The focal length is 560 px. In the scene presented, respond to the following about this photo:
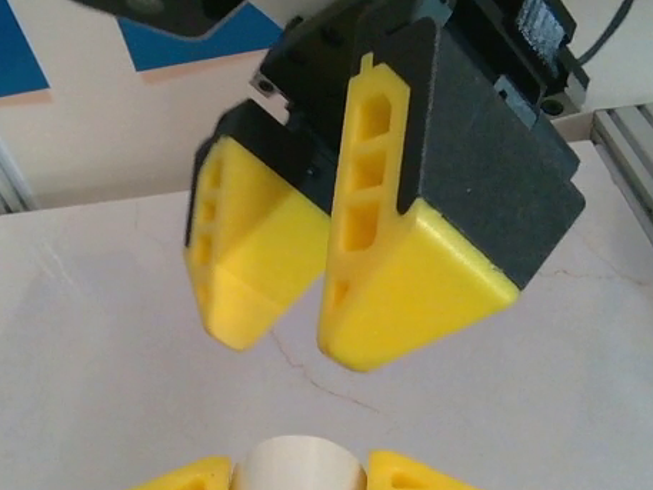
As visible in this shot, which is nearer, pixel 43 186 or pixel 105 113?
pixel 105 113

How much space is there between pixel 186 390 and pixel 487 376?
0.732 feet

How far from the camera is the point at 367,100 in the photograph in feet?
0.397

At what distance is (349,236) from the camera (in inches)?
4.70

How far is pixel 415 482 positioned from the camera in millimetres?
79

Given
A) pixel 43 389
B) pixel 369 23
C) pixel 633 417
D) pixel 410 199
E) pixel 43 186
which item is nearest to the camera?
pixel 410 199

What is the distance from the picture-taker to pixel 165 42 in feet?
1.999

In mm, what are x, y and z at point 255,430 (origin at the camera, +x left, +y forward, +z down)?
(50, 386, 131)

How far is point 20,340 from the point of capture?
499 mm

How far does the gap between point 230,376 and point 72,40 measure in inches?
16.88

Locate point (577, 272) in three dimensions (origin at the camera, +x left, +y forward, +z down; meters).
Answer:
(-0.198, 0.455, 0.022)

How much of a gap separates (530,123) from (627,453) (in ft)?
0.929

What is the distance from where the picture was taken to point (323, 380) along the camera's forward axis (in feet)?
1.347

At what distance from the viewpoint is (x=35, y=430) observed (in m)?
0.414

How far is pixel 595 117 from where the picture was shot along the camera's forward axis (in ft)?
2.085

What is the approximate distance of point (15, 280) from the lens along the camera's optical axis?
576mm

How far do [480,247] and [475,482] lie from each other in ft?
0.887

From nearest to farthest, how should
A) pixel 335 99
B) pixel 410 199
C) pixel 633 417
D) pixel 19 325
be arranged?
pixel 410 199, pixel 335 99, pixel 633 417, pixel 19 325

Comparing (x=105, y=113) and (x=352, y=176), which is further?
(x=105, y=113)

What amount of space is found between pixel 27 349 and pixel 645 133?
633mm

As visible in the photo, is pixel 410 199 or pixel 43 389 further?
pixel 43 389

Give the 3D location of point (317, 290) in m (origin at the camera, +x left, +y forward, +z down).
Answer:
(0.008, 0.488, 0.040)

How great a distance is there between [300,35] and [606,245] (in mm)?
397
